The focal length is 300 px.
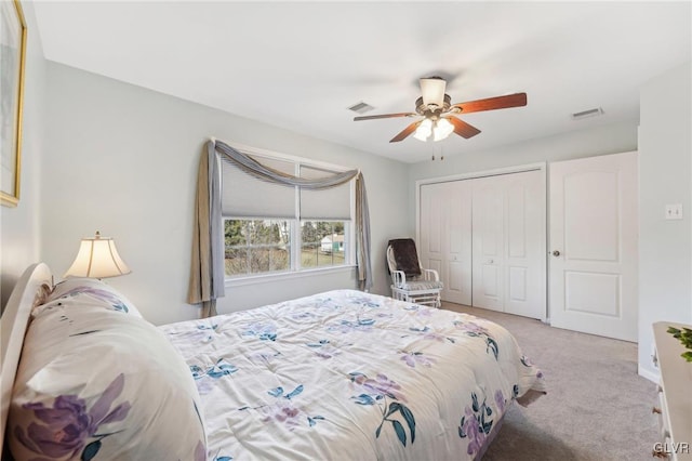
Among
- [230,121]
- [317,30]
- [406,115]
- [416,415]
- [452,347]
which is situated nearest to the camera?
[416,415]

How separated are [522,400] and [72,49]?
3615 mm

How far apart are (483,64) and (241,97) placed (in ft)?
6.59

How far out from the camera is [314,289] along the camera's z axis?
12.5ft

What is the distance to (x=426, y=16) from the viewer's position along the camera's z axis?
172cm

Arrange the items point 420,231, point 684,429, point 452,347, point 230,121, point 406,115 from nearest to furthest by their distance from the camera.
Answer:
point 684,429 → point 452,347 → point 406,115 → point 230,121 → point 420,231

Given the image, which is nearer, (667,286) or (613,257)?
(667,286)

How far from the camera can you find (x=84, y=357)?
569 mm

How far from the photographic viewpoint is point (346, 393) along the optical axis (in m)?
1.09

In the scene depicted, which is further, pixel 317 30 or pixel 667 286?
pixel 667 286

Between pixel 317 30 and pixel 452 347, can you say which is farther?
pixel 317 30

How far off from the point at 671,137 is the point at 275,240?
11.9ft

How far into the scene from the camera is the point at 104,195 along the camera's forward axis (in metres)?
2.34

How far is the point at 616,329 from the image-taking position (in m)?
3.31

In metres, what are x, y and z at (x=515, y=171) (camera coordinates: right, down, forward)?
(2.33, -0.81, 4.18)

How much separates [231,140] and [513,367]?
3.02 meters

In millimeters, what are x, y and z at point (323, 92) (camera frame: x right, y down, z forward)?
(-193, -1198, 2639)

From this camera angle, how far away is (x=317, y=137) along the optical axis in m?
3.84

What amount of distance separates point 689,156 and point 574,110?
1067 millimetres

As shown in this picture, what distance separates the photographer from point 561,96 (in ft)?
8.99

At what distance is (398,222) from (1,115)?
4570 millimetres

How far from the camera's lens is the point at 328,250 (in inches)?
162

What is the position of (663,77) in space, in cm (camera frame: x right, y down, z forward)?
(246, -119, 236)
